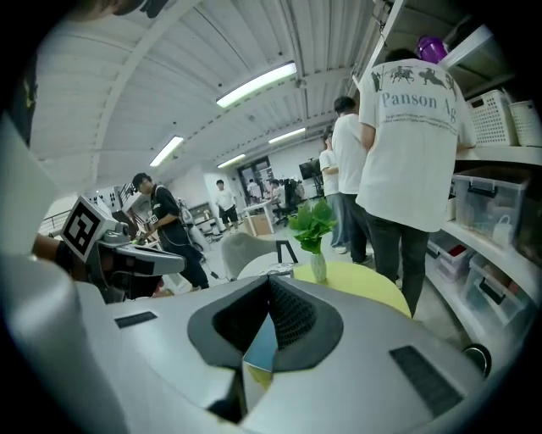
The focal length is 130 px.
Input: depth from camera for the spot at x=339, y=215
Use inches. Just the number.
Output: 56.7
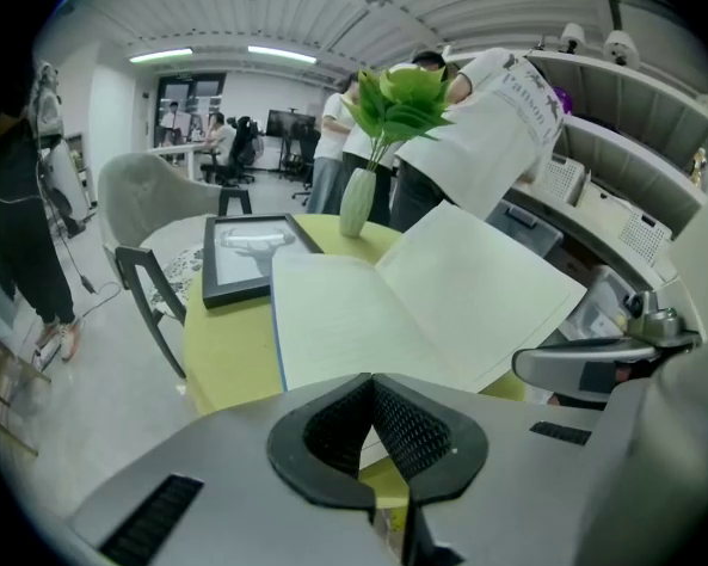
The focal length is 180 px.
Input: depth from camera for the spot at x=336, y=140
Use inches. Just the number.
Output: 46.2
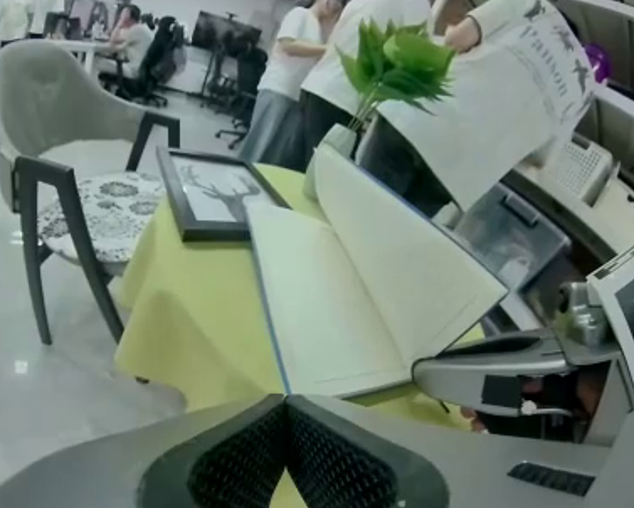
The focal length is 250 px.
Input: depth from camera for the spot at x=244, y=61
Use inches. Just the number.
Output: 97.2
